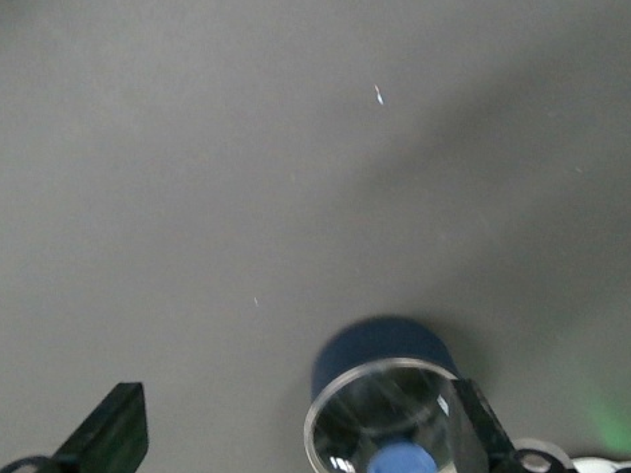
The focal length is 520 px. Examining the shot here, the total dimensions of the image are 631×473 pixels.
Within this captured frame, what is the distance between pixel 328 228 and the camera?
51.6 centimetres

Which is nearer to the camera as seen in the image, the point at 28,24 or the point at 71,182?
the point at 28,24

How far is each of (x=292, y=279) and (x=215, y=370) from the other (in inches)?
5.49

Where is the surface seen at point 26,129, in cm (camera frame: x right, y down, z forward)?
(-26.2, -9.7, 47.2)

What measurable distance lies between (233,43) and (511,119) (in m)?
0.264

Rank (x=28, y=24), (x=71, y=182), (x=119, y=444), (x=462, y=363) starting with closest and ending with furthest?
(x=119, y=444) → (x=28, y=24) → (x=71, y=182) → (x=462, y=363)

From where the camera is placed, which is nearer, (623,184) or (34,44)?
(34,44)

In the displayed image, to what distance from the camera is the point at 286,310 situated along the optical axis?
0.549 m

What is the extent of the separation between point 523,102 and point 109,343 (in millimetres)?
484

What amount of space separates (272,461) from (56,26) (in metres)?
0.512

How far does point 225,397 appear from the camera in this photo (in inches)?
23.16

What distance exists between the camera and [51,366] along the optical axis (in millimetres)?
568

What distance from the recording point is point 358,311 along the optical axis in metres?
0.552

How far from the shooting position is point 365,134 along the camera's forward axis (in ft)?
1.578

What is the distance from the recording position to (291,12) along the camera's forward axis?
0.440 metres

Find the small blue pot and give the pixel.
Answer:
(383, 406)

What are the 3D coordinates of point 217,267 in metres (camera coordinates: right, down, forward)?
(-0.098, 0.031, 0.529)

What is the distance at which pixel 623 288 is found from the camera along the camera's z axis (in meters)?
0.550
